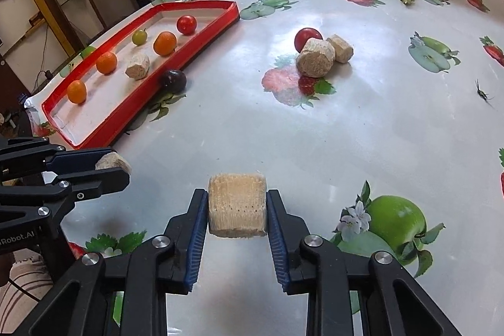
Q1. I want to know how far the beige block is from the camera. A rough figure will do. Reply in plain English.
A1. The depth is 11 cm.

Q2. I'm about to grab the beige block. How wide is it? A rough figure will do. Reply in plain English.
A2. 3 cm

